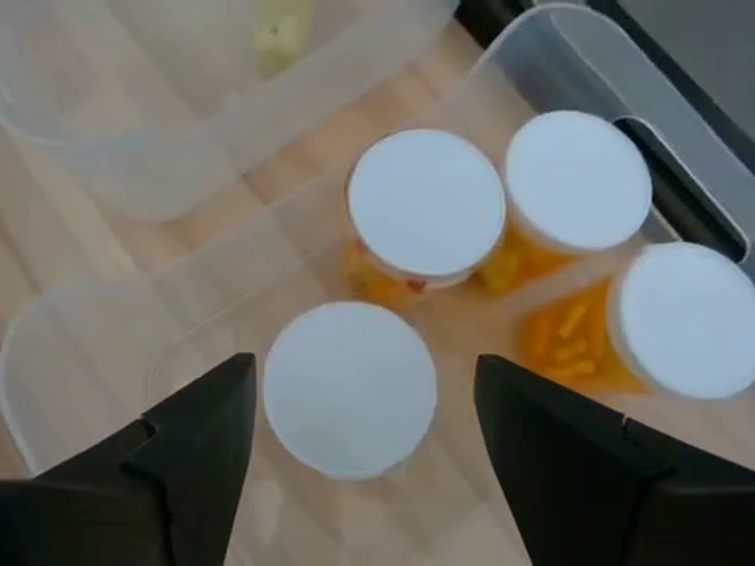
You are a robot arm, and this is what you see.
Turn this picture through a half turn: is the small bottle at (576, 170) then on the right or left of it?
left

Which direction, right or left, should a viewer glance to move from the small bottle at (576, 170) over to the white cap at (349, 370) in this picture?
left

